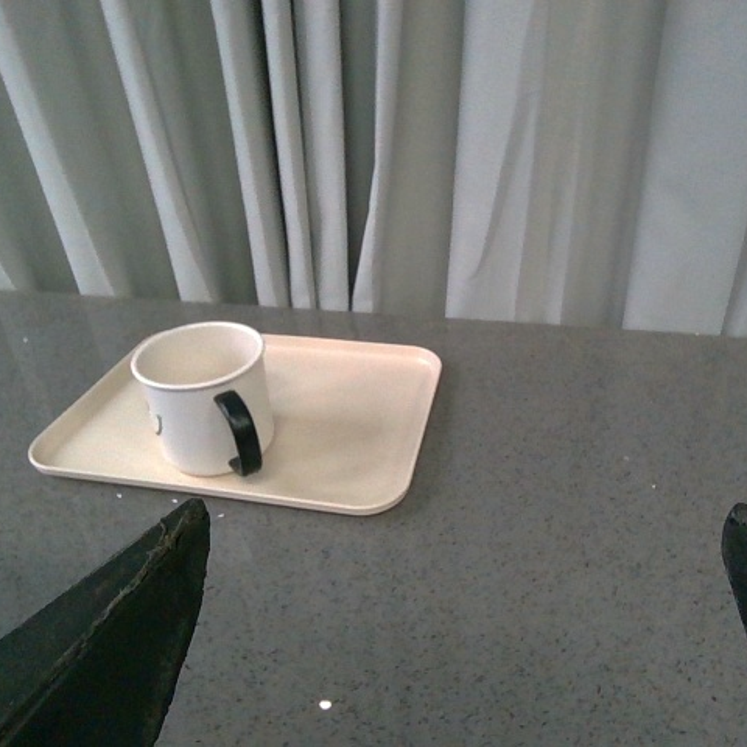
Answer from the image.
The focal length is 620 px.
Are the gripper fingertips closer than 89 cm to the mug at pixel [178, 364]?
yes
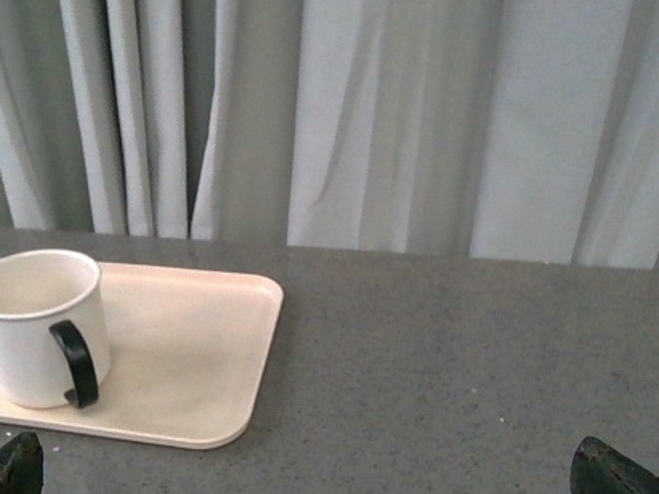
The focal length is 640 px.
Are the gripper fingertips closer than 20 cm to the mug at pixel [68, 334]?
no
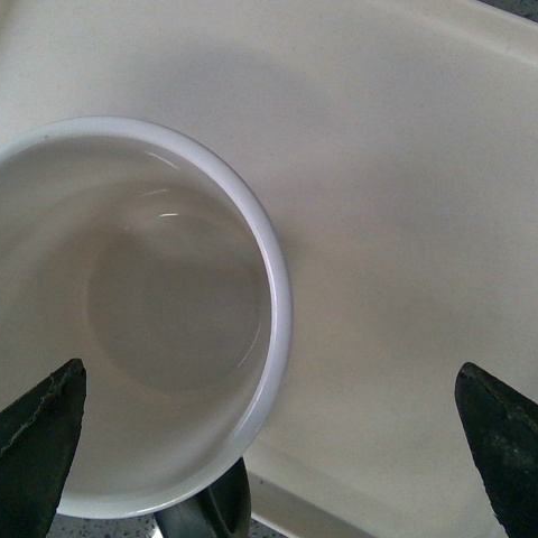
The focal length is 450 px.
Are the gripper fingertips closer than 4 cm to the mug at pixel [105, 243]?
no
